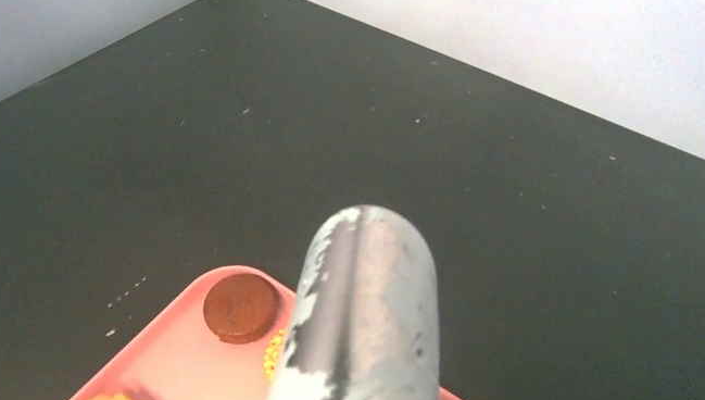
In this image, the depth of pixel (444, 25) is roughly 50 centimeters.
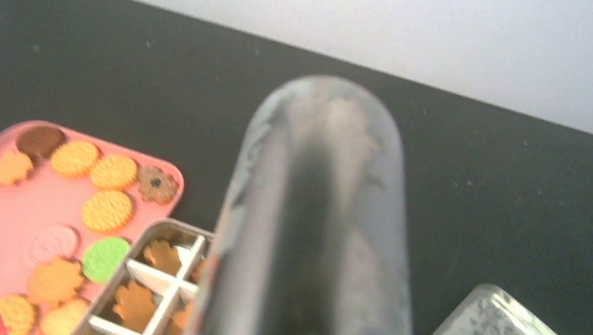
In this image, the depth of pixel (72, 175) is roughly 38 centimeters.
